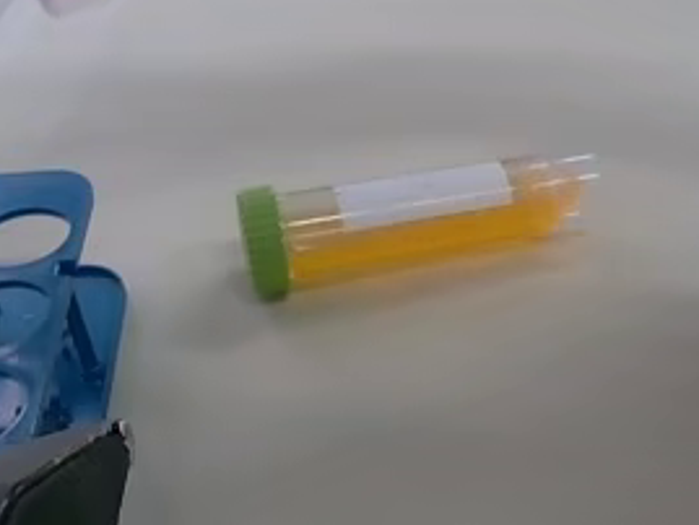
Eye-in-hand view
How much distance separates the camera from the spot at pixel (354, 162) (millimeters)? That's 402 mm.
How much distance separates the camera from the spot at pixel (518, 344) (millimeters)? That's 313 mm.
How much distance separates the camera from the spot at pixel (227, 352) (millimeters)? That's 324 mm.
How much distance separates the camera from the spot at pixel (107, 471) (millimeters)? That's 94 mm.
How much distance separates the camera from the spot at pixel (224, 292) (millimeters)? That's 347 mm.
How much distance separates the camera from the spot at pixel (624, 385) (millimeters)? That's 293 mm.
